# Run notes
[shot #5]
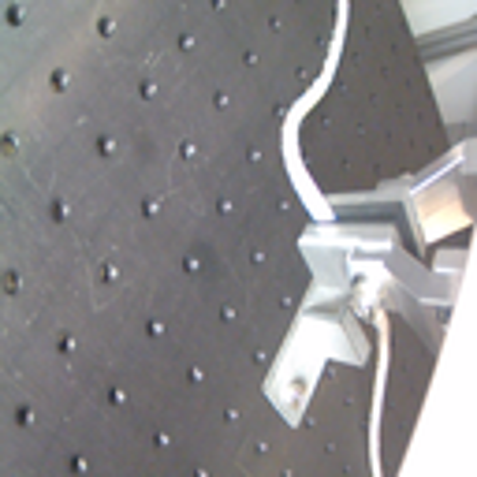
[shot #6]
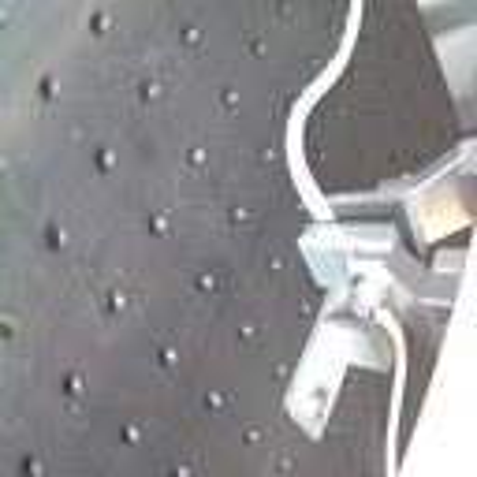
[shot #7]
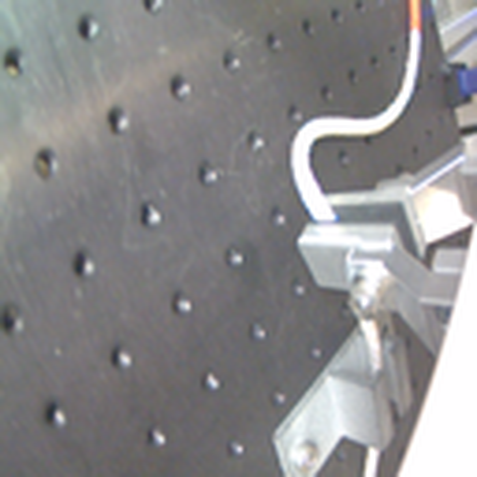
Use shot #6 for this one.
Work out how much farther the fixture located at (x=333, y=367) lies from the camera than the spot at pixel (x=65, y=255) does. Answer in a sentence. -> That's about 0.072 meters.
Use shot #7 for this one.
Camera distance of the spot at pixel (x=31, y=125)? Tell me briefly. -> Around 0.103 meters.
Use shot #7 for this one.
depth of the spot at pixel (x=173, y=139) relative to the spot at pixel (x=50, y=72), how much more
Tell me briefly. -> 0.025 meters.
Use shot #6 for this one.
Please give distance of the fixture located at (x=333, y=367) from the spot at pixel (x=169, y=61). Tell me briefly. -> Approximately 0.130 meters.
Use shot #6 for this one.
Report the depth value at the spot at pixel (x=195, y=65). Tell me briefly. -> Roughly 0.145 meters.
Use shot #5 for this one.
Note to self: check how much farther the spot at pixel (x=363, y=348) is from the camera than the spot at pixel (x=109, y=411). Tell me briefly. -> Around 0.049 meters, I think.
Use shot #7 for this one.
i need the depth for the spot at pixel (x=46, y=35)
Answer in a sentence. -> The depth is 0.105 meters.
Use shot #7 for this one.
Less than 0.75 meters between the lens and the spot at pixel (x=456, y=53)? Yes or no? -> yes
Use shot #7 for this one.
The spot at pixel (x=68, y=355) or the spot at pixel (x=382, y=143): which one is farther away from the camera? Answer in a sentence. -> The farther one is the spot at pixel (x=382, y=143).
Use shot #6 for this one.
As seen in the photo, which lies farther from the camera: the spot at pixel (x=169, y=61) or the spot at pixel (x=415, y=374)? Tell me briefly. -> Probably the spot at pixel (x=415, y=374).
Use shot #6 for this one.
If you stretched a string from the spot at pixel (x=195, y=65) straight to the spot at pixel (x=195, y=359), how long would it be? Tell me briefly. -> Roughly 0.083 meters in a straight line.
